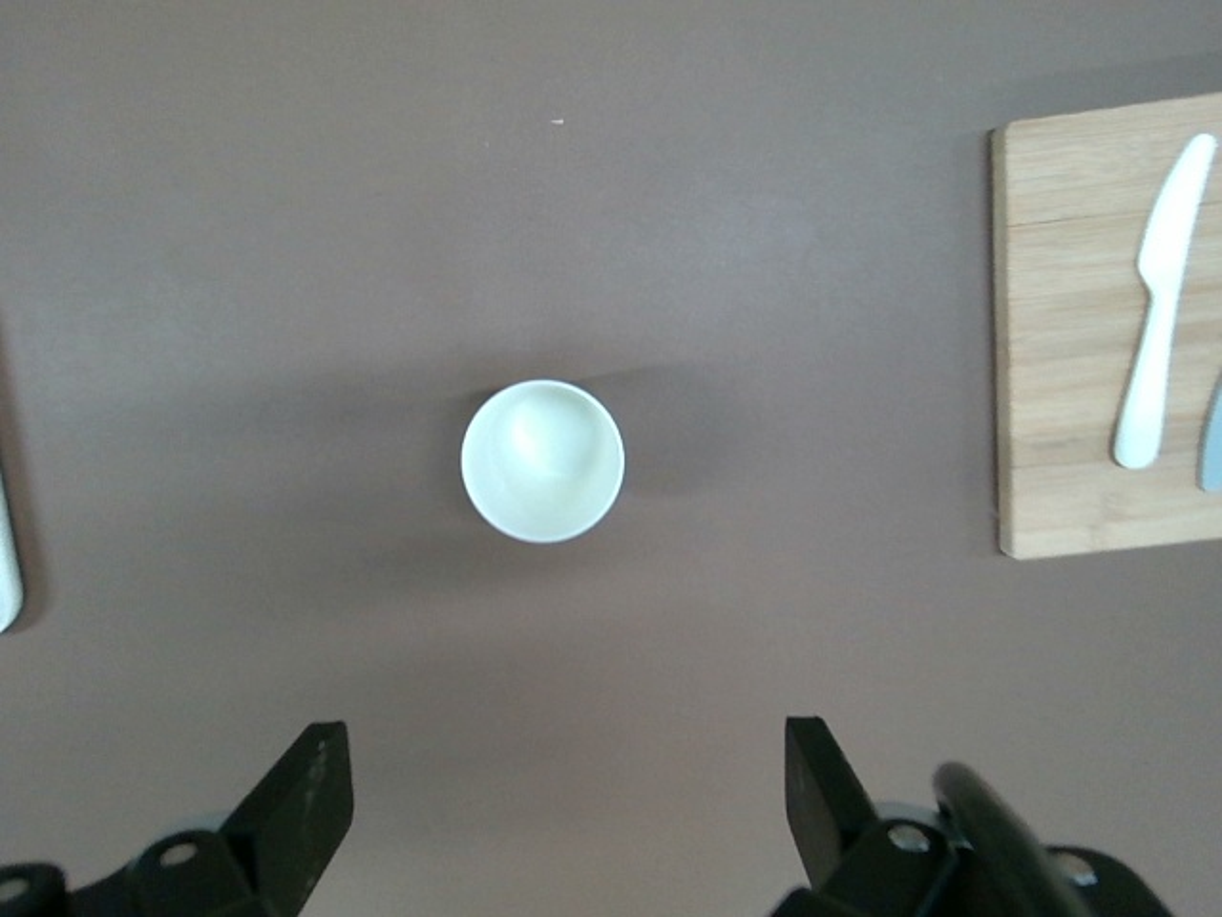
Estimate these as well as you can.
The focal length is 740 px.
[INFO] estimated width of the cup: 2.9in
[INFO] distance camera to the wooden cutting board: 14.9in
[INFO] the cup distance from lens: 14.3in
